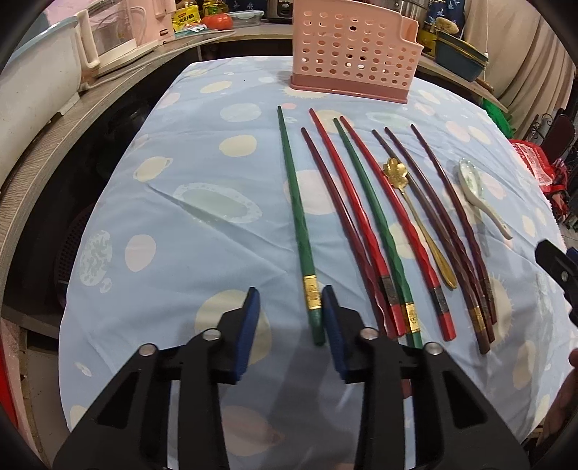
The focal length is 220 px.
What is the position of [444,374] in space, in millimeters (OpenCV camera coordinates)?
(53, 47, 50)

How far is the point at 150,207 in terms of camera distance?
157 mm

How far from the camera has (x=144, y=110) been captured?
397 millimetres

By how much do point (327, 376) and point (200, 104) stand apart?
1.050ft

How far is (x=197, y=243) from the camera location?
14.2 cm

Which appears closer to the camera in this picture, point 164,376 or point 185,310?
point 164,376

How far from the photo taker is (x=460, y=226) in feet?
0.511

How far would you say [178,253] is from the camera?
138 millimetres

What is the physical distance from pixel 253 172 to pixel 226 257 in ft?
0.248

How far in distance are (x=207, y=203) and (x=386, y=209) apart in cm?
13.8

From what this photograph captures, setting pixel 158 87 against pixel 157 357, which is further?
pixel 158 87

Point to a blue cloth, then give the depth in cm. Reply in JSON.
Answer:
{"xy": [188, 188], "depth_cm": 16.6}

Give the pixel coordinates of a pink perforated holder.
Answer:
[352, 47]

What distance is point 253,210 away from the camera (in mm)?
156

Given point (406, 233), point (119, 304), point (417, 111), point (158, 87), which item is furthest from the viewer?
point (158, 87)

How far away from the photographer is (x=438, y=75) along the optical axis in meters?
0.482

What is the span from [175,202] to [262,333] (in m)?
0.118

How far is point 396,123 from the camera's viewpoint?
0.230 metres

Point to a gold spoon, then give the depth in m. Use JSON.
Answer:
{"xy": [415, 217], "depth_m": 0.159}

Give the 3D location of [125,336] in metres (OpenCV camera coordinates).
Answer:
(-0.108, 0.067, 0.106)

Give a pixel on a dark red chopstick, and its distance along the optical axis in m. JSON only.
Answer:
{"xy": [351, 226], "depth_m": 0.149}
